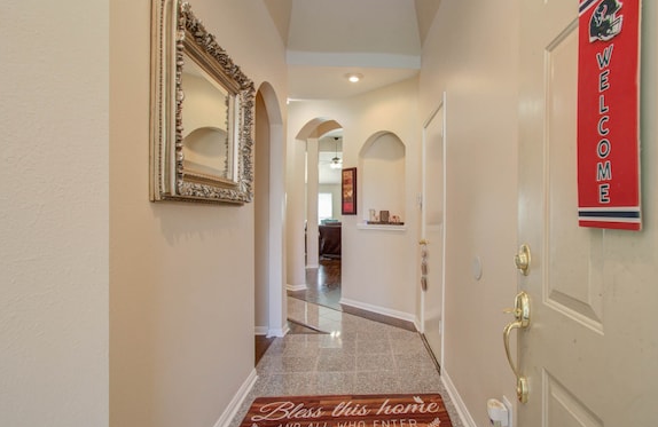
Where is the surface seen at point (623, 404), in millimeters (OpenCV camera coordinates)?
(475, 309, 516)

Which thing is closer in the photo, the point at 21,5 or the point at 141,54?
the point at 21,5

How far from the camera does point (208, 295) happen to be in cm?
158

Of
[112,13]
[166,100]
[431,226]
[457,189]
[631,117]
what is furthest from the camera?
[431,226]

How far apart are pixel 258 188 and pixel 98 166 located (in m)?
2.39

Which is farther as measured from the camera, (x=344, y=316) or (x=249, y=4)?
(x=344, y=316)

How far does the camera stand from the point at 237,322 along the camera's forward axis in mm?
1970

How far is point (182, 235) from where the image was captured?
4.40 ft

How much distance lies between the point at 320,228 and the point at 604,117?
26.2 feet

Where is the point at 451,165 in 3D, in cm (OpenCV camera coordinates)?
(82, -32, 212)

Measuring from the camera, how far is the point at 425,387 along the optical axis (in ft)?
7.22

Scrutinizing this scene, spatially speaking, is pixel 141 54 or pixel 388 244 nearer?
pixel 141 54

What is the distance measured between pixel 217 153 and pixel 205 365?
1054 mm

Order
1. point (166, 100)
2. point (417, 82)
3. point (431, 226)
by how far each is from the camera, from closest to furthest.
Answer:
point (166, 100) < point (431, 226) < point (417, 82)

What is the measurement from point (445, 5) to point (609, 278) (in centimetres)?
232

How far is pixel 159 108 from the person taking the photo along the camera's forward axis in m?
1.11

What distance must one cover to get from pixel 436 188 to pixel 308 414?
1.84m

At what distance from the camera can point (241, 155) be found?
6.11ft

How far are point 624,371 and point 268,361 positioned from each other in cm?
249

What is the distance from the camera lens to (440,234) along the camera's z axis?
2374mm

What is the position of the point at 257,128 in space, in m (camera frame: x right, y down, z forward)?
(-0.69, -0.82, 3.07)

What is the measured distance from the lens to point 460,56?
194 cm

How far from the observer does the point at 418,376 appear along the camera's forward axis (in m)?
2.36
